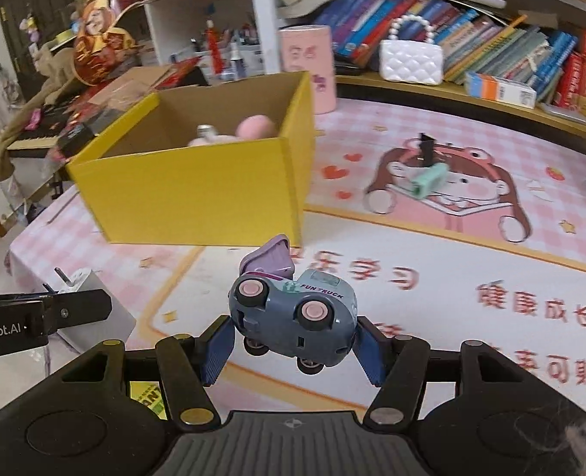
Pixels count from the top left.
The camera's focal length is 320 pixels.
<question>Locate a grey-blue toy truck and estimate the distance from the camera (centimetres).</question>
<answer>[292, 311], 11.7 centimeters</answer>
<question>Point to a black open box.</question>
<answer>This photo doesn't show any black open box.</answer>
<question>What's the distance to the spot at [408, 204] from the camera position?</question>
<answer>35.5 centimeters</answer>
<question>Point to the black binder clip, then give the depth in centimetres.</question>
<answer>[426, 147], 38.8 centimeters</answer>
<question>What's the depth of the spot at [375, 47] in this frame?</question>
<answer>58.3 centimeters</answer>
